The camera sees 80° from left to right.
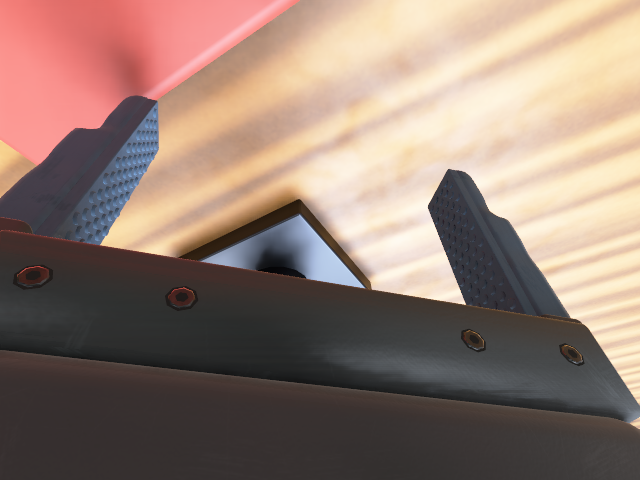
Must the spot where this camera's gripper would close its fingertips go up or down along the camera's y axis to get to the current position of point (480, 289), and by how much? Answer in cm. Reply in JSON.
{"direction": "down", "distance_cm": 4.7}

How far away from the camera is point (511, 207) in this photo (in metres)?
0.284

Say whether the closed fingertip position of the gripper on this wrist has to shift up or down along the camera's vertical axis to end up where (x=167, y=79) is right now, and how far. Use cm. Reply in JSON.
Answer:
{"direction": "up", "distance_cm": 2.7}

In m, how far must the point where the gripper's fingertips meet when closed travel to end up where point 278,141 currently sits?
0.089

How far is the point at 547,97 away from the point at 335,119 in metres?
0.123

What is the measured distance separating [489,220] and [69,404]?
0.122 metres

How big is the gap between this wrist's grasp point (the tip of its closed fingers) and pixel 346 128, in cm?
8.8

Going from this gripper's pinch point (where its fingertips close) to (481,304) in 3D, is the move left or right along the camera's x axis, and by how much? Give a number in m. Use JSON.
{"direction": "right", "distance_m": 0.054}

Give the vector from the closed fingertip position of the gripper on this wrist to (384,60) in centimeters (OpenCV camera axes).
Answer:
(3.9, -6.2, 5.0)

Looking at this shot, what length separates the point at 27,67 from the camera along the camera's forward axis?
0.436ft

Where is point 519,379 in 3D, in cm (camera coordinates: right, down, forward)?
(3.4, 2.3, 6.4)

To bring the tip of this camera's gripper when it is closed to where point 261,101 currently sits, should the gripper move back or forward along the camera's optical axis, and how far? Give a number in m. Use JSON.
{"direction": "forward", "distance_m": 0.063}

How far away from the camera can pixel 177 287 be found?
0.060 meters

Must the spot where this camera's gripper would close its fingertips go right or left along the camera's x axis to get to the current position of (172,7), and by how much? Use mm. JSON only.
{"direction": "left", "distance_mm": 42}

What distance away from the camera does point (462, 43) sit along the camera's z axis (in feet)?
0.639

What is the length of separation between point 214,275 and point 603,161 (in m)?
0.290

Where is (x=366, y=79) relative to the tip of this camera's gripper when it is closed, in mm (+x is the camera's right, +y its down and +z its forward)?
(30, -55, 57)

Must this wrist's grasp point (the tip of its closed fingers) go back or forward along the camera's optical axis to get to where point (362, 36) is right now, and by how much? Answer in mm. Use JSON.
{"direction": "forward", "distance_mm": 40}

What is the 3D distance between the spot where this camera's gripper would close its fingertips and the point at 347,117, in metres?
0.086

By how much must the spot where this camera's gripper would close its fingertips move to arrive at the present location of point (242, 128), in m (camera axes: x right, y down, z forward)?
(-0.041, -0.034, 0.074)
